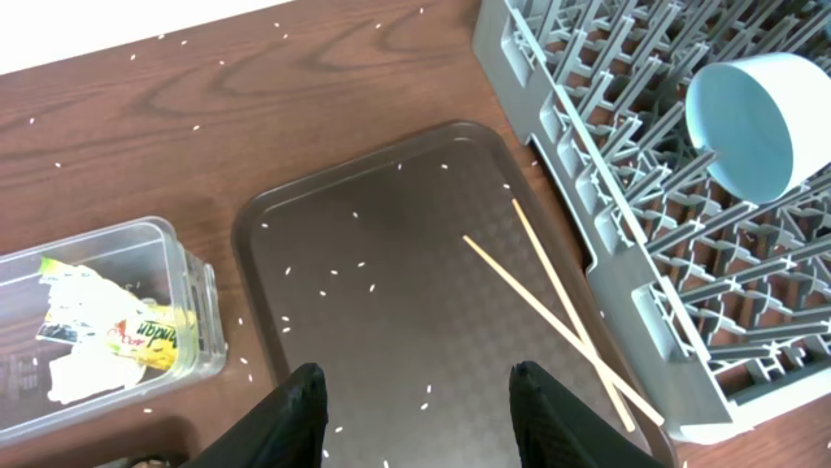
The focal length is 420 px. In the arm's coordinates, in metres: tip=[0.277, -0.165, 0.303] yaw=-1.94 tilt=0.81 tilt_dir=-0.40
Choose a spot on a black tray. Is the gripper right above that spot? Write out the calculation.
Black tray: pixel (436, 330)
Where the gripper would land: (404, 389)
Offset right in the picture ≈ 0.030 m
Offset up in the picture ≈ 0.053 m
Picture right, in the arm's axes = (cos(yaw), sin(yaw)) = (cos(-1.94), sin(-1.94)) = (-0.361, -0.933)
Picture up, in the arm's axes = (-sin(yaw), cos(yaw)) = (0.933, -0.361)
Move = offset right * picture right + offset up * picture up = 0.030 * (-0.361, -0.933) + 0.053 * (0.933, -0.361) = (0.039, -0.047) m
Goal = tip + move = (0.277, -0.165) + (0.039, -0.047) = (0.316, -0.212) m
Distance to move = sqrt(0.039^2 + (-0.047)^2) = 0.061 m
Lined up (within 0.02 m)? 0.061 >= 0.02, so no
